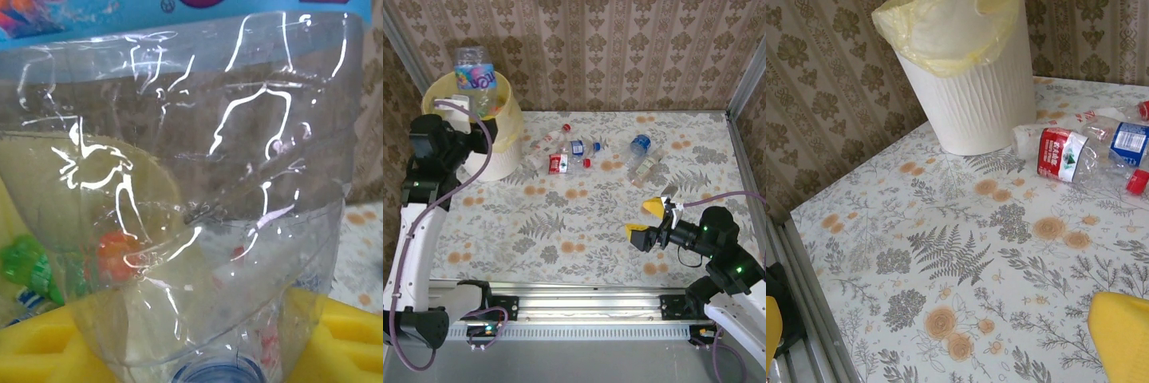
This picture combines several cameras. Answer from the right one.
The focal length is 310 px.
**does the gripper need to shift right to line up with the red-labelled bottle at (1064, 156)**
yes

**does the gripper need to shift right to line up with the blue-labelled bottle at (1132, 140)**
yes

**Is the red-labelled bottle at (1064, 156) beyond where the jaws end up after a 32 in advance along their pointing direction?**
no

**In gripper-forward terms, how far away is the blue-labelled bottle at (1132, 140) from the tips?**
About 34.5 cm, forward only.

